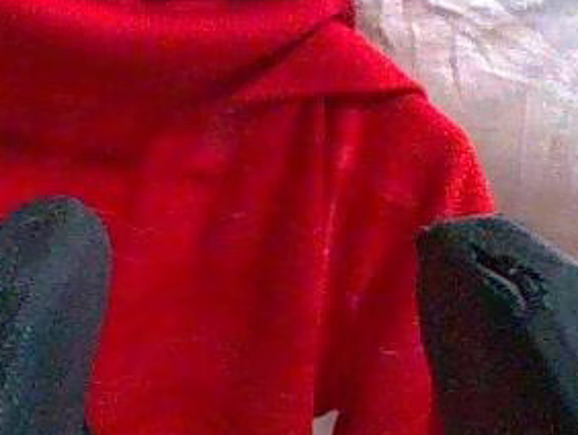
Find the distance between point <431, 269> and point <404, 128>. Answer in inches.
About 6.0in
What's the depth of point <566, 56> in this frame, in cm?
About 40.8cm
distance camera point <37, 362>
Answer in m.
About 0.069m
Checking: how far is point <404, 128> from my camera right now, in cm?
About 24.5cm
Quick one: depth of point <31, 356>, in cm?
About 6.8cm
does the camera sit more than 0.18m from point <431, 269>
No
